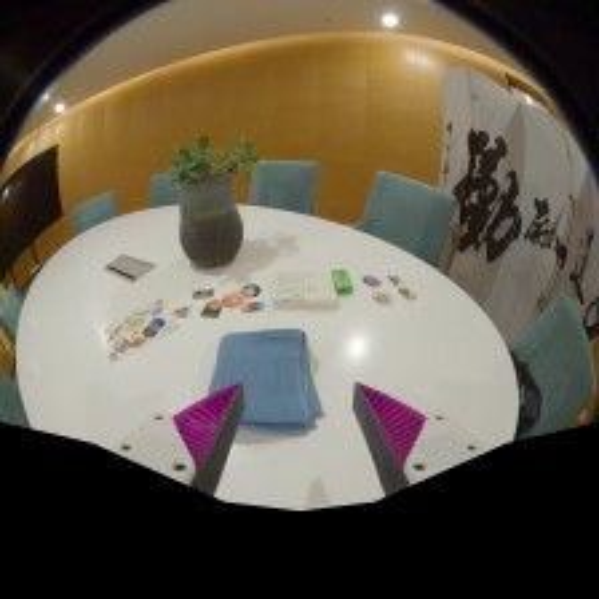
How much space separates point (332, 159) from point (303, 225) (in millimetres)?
1820

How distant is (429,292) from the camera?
0.614 meters

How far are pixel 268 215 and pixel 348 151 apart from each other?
1727mm

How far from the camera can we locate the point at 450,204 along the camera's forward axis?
2.906ft

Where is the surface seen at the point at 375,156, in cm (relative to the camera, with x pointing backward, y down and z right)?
(-203.0, -149.0, 79.5)

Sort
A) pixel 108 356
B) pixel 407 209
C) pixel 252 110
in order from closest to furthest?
pixel 108 356
pixel 407 209
pixel 252 110

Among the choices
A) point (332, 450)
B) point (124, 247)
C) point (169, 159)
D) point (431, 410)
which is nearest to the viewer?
point (332, 450)

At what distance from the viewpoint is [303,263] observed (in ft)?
2.352

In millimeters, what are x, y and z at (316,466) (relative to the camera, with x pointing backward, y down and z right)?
(-278, 247, 25)

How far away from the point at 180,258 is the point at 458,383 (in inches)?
35.39

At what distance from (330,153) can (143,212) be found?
1.990 m

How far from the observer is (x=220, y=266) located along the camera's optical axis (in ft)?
2.252

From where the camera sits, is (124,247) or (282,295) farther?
(124,247)

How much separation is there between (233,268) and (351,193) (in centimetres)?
217.6

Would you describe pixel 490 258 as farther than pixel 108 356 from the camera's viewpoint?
Yes

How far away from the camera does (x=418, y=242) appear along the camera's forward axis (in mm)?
1067

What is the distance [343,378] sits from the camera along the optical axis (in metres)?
0.405

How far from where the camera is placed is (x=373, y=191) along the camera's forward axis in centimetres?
118.7

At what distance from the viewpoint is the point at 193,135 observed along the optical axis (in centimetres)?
225.0

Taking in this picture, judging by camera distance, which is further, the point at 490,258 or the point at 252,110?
the point at 252,110

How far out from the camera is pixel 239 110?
2073 mm

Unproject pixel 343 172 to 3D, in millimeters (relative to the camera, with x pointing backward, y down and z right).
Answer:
(-2301, -1400, 486)

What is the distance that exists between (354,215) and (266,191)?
1372 mm
